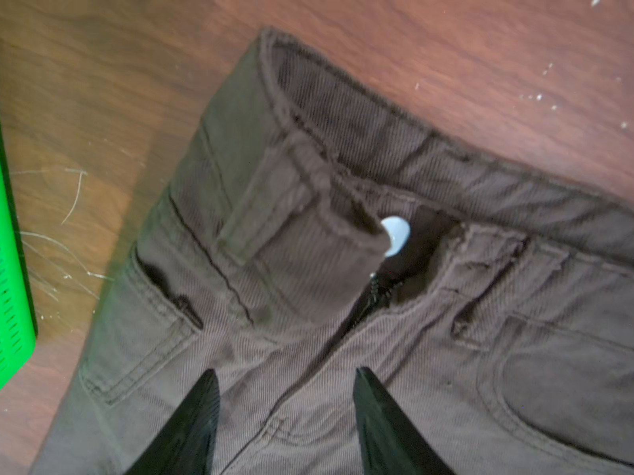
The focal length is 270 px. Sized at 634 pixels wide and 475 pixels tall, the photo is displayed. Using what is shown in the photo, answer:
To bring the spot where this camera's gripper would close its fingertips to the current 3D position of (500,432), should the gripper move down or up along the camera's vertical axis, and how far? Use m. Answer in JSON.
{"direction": "down", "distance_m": 0.048}

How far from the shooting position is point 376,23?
3.92 inches

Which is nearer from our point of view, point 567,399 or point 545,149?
point 545,149

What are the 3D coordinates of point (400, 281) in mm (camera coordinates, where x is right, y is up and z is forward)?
(36, -18, 125)

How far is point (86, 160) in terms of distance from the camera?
0.437 ft

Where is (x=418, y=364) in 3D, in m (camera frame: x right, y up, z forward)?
(0.050, -0.060, 0.143)

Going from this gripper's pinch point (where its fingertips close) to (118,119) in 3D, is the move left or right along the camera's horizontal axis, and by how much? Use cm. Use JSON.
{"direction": "left", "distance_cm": 8.8}

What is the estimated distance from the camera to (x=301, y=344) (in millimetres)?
144

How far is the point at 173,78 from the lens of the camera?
0.114 metres

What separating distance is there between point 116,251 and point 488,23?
20.7cm

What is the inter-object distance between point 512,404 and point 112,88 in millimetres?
247

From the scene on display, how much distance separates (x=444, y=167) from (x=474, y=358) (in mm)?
89

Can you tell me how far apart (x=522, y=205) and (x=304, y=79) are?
0.097 m

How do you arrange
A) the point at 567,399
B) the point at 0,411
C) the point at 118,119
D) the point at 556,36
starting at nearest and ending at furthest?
1. the point at 556,36
2. the point at 118,119
3. the point at 567,399
4. the point at 0,411

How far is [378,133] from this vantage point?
110 millimetres

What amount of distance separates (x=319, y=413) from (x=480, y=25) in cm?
18.6

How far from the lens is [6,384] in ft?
0.766

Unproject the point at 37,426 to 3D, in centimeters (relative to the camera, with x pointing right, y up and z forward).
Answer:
(-29.5, -18.8, 25.4)

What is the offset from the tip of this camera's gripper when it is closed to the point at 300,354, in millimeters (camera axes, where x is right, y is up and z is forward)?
(2, -11, 52)

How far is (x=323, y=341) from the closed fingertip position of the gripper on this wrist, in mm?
50

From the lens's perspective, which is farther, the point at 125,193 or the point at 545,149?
the point at 125,193

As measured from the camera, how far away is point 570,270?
118 millimetres

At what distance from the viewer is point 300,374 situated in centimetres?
15.1

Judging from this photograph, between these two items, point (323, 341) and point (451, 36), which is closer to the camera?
point (451, 36)

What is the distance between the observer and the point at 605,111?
0.104 meters

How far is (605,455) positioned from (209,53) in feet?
0.857

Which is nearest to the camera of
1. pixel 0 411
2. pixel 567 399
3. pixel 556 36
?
pixel 556 36
